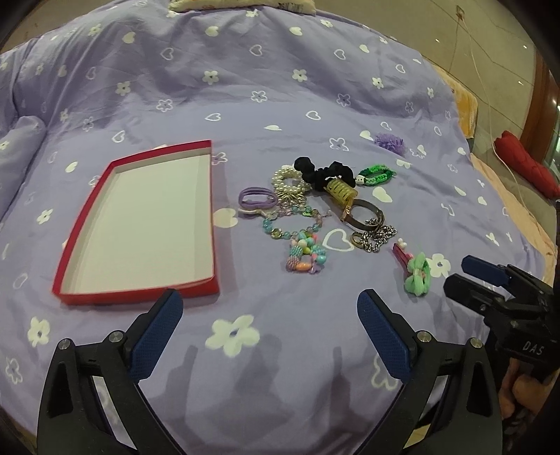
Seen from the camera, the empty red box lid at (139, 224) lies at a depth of 25 centimetres.
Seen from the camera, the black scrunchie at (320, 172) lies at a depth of 28 centimetres.
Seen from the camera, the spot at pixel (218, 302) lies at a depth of 19 centimetres.
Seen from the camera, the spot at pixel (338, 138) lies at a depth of 42 centimetres.
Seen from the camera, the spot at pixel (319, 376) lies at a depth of 13 centimetres.
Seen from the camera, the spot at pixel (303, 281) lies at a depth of 20 centimetres.
